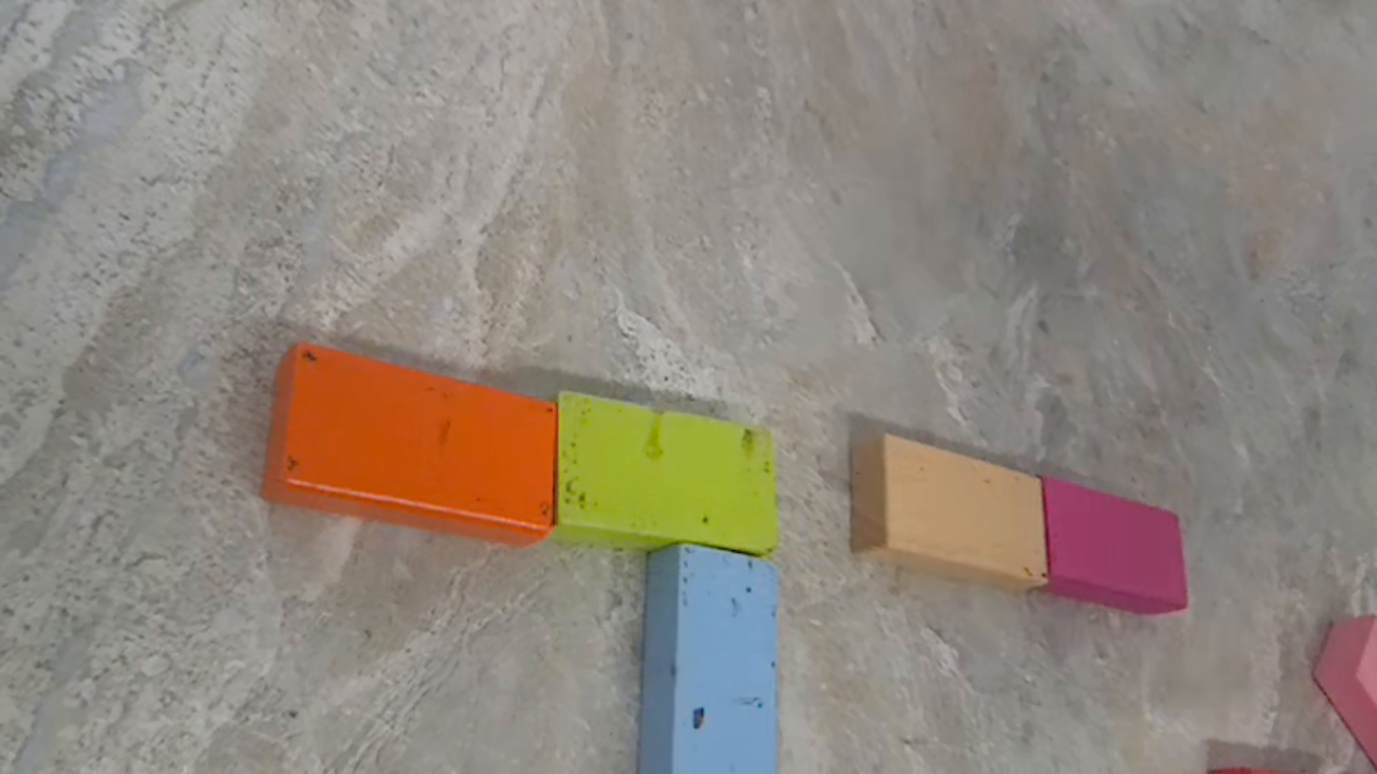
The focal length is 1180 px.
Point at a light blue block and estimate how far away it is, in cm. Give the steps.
Pixel: (707, 596)
Edge pixels: (643, 691), (776, 696)
Size in pixels = sqrt((776 - 643)**2 + (696 - 691)**2) = 133 px
True size ~ 3.1 cm
Depth = focal length * true size / size in pixels = 1180 * 3.1 / 133 = 27.5 cm
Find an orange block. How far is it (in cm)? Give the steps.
Pixel: (392, 442)
Edge pixels: (272, 419), (554, 471)
Size in pixels = sqrt((554 - 272)**2 + (471 - 419)**2) = 287 px
True size ~ 6.1 cm
Depth = focal length * true size / size in pixels = 1180 * 6.1 / 287 = 25.1 cm
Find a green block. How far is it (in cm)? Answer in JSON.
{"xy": [662, 478], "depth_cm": 27.3}
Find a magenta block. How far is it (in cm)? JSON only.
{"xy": [1117, 545], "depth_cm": 34.1}
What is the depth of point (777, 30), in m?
0.355
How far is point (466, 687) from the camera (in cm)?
25.3
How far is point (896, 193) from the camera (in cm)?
36.0
